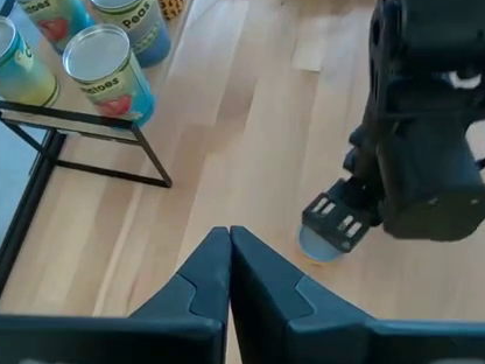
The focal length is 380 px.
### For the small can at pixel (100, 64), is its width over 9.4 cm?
no

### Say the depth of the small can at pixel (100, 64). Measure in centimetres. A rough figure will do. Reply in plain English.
Depth: 36 cm.

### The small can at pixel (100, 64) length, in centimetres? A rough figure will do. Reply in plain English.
Estimated 10 cm.

